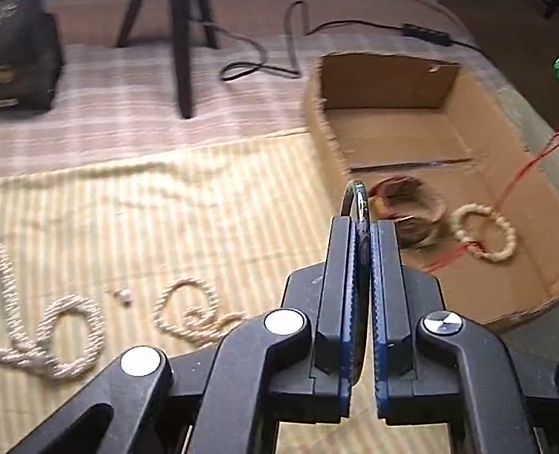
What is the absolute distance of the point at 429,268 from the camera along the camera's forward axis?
341 millimetres

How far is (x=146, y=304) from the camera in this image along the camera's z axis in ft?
0.98

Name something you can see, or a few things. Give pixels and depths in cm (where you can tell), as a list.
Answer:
- loose pearl [128,297]: 29.7 cm
- thick pearl rope [9,315]
- cardboard box [502,126]: 38.0 cm
- thin pearl strand [191,312]
- tripod [176,18]: 35.9 cm
- cable [292,40]

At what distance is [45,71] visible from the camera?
34.9 centimetres

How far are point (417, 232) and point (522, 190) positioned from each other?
11.3cm

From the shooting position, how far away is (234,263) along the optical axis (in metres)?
0.33

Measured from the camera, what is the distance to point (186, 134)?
0.39 m

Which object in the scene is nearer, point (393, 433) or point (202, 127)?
point (393, 433)

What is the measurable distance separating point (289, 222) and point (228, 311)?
0.09m

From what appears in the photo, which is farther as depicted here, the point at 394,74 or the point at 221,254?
the point at 394,74

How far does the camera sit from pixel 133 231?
32.6 centimetres

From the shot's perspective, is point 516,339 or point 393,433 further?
point 516,339

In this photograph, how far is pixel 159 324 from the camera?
29.2 cm

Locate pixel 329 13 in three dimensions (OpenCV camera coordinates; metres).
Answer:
(0.061, -0.276, 0.546)

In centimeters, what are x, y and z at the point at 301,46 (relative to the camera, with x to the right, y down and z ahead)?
(2.2, -20.4, 49.3)

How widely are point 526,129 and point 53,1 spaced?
0.59m

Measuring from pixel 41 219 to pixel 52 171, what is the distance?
43 mm

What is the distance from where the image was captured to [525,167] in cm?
35.8
